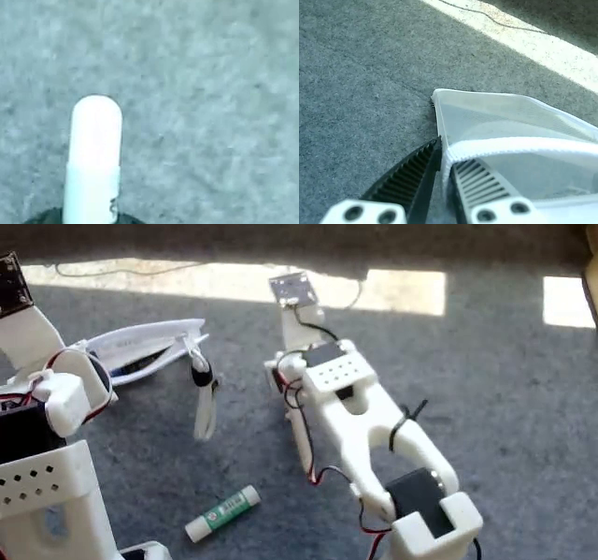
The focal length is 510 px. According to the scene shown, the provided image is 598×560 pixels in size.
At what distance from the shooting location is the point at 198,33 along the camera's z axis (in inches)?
6.05

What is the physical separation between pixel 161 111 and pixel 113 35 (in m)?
0.03

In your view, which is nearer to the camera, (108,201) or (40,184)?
(108,201)

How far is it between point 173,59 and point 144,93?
0.53 inches

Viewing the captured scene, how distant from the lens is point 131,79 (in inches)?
6.04

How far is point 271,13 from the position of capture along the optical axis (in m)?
0.15

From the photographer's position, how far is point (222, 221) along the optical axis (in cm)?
15.2

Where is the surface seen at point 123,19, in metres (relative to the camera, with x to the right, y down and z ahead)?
(-0.008, -0.028, 0.154)

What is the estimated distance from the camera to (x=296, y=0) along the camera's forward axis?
0.15m

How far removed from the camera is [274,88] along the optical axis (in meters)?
0.15

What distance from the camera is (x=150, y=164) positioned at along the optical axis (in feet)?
0.50

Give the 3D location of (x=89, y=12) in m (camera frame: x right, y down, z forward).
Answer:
(-0.018, -0.030, 0.154)

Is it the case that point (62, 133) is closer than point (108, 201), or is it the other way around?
point (108, 201)

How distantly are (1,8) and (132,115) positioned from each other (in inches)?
2.01

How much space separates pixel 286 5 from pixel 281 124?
0.114ft

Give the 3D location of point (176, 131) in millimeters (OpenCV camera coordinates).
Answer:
(8, 6, 153)

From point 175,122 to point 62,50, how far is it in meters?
0.04

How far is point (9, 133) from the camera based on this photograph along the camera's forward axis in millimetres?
153

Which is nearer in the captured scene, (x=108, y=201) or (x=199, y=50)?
(x=108, y=201)

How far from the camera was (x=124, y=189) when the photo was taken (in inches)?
6.01

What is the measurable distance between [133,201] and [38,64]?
0.05 m
